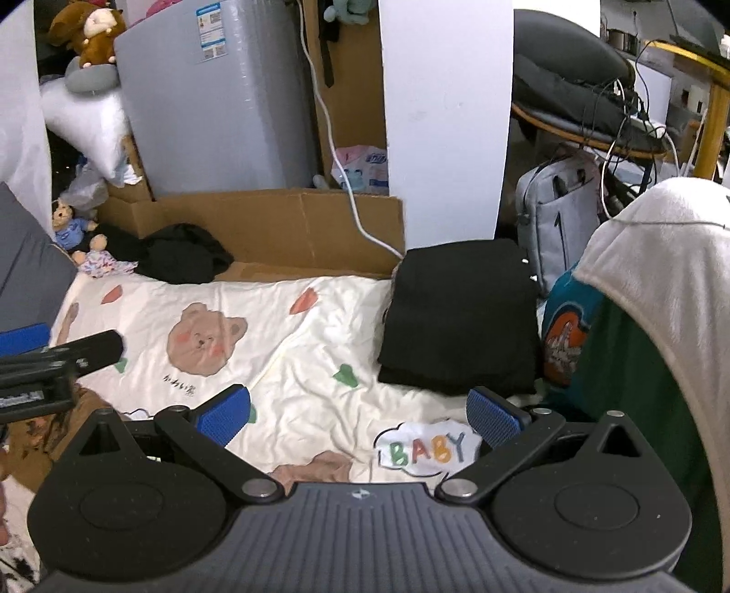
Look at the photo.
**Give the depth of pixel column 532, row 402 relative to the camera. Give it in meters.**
0.513 meters

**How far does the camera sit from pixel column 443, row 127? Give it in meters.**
0.544 meters

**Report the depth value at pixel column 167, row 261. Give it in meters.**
0.814 meters

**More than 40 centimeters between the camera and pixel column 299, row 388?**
yes

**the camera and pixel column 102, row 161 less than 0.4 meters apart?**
no

